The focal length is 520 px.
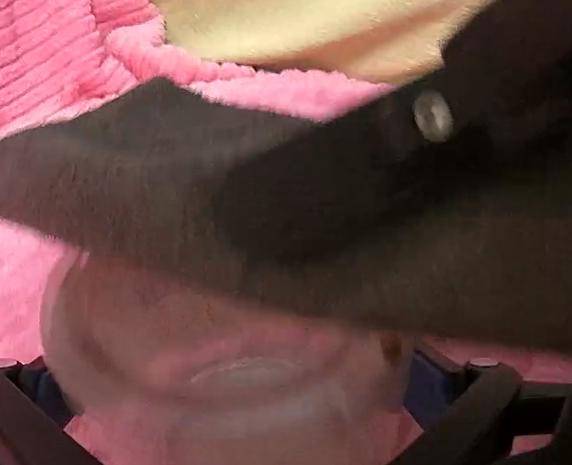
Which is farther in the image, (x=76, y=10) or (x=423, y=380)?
(x=76, y=10)

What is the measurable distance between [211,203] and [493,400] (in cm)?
6.4

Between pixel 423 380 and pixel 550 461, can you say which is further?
pixel 423 380

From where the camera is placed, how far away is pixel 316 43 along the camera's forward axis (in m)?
0.46

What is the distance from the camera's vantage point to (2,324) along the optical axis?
0.718 feet

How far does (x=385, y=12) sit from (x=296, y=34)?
0.09 m

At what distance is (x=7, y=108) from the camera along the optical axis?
0.44 m

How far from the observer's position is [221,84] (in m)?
0.45

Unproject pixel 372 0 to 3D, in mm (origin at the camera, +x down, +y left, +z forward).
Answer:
(-203, -79, 421)

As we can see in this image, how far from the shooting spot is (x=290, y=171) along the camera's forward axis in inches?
3.63

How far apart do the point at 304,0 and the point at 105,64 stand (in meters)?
0.21

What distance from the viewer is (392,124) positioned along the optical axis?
0.268 ft

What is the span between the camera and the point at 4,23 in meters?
0.42

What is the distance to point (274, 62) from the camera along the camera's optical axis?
19.02 inches

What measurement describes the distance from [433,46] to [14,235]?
376 millimetres

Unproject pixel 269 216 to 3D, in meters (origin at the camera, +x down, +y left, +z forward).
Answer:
(-0.003, 0.003, 0.094)

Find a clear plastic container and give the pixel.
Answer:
[219, 351]

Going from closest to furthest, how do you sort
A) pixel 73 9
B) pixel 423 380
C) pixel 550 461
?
pixel 550 461 < pixel 423 380 < pixel 73 9

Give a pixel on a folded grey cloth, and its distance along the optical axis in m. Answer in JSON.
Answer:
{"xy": [385, 233], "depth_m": 0.087}
